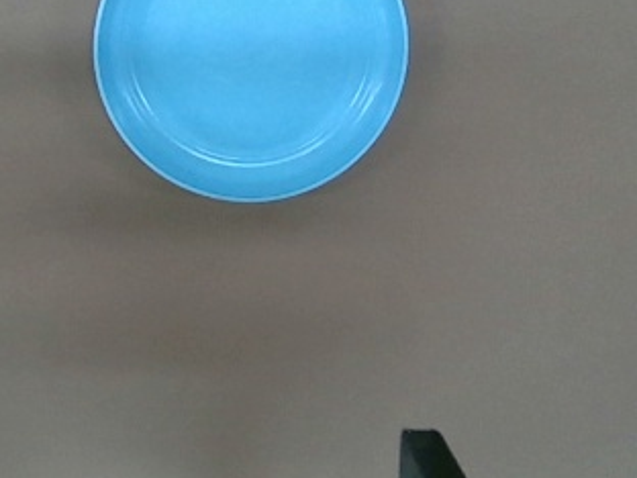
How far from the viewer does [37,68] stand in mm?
492

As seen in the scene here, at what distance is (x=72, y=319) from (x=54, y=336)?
0.020 metres

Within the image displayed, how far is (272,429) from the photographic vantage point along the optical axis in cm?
63.2

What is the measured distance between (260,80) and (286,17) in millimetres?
44

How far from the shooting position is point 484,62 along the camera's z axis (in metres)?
0.532

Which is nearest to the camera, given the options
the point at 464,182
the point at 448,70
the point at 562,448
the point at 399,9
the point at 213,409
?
the point at 399,9

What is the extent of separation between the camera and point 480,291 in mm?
603

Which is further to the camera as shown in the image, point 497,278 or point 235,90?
point 497,278

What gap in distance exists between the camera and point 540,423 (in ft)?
2.164

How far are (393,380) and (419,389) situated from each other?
2.2 centimetres

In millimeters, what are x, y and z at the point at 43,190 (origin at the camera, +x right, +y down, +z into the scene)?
(-189, -32, 527)

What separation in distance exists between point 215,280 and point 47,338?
132mm

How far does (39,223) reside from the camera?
536mm

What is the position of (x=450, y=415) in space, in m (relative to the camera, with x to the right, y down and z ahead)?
(0.099, 0.134, 0.646)

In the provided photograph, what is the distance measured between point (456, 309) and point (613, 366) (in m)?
0.135

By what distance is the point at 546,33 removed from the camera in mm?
529

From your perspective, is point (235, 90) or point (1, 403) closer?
point (235, 90)

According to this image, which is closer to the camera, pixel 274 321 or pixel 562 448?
pixel 274 321

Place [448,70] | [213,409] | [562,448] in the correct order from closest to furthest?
[448,70], [213,409], [562,448]

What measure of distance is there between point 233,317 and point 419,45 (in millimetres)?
234

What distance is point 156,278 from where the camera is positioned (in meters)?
0.566

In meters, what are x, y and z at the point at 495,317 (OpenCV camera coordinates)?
(0.128, 0.056, 0.614)

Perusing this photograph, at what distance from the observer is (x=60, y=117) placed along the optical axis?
50.8cm
